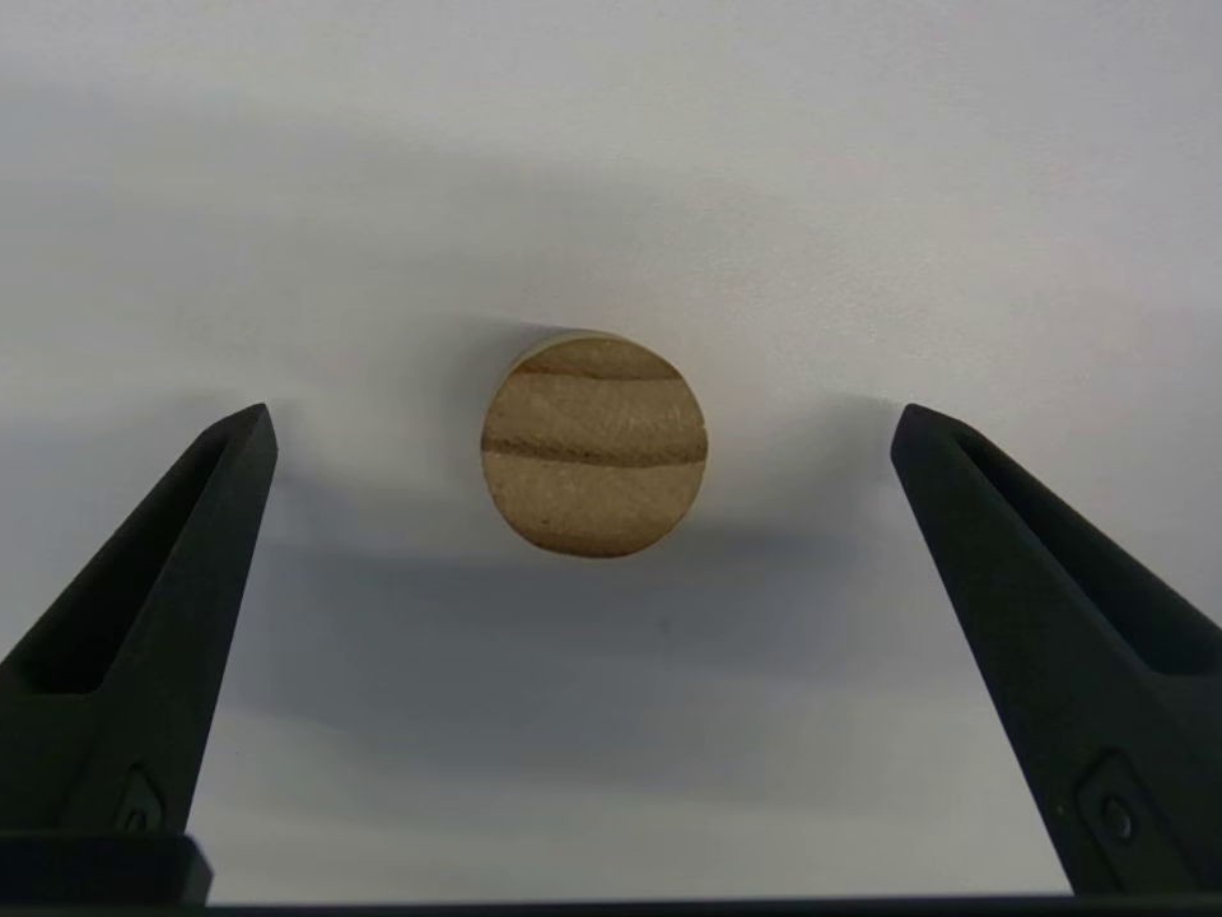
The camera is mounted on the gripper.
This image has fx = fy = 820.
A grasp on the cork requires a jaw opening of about 3 cm.
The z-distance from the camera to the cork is 11 cm.
